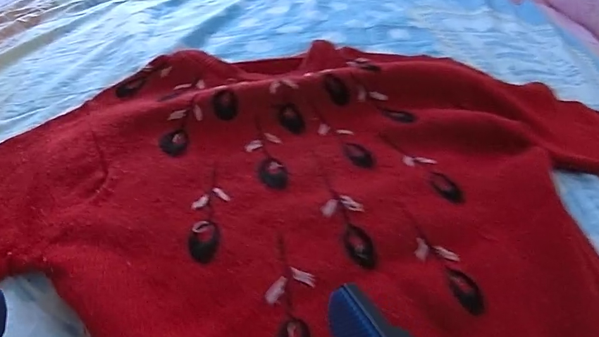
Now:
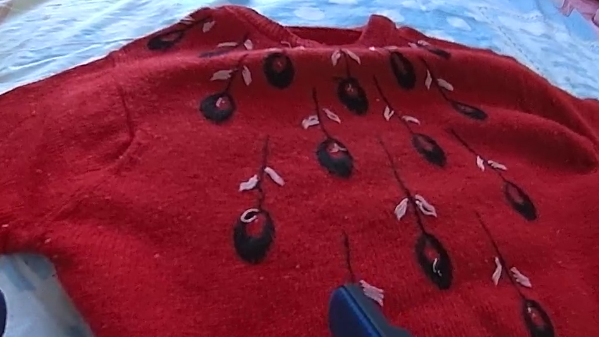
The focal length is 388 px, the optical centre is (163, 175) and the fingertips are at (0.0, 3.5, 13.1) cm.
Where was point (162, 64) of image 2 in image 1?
[128, 110]
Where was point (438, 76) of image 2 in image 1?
[371, 90]
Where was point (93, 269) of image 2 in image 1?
[80, 276]
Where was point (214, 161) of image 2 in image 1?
[172, 187]
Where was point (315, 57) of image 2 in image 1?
[256, 89]
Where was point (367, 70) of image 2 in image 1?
[303, 94]
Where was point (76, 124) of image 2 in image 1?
[59, 167]
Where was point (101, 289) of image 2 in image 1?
[87, 289]
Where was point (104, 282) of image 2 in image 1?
[88, 284]
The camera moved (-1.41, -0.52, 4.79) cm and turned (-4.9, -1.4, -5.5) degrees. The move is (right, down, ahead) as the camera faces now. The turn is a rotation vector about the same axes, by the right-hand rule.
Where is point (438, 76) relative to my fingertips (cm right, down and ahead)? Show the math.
Same point in image 1: (371, 90)
Lens distortion: too large to triangulate
Depth by eye ~ 21.6 cm
Right of the camera ~ 19.4 cm
Down from the camera ~ -7.0 cm
From the fingertips = (right, down, depth) - fingertips = (19.4, -7.0, 21.6) - (0.0, 3.5, 13.1) = (19.4, -10.5, 8.5) cm
Would closing now pinch that exact spot? no
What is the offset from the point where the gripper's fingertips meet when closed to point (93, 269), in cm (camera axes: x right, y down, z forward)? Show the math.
Same point in image 1: (80, 276)
Lens distortion: too large to triangulate
Depth by eye ~ 14.6 cm
Right of the camera = (x - centre x) * depth / focal length = (93 - 163) * 14.6 / 388 = -2.6 cm
Down from the camera = (y - centre y) * depth / focal length = (269 - 175) * 14.6 / 388 = 3.5 cm
From the fingertips = (right, down, depth) - fingertips = (-2.6, 3.5, 14.6) - (0.0, 3.5, 13.1) = (-2.6, 0.0, 1.5) cm
Would closing now pinch that exact spot? maybe
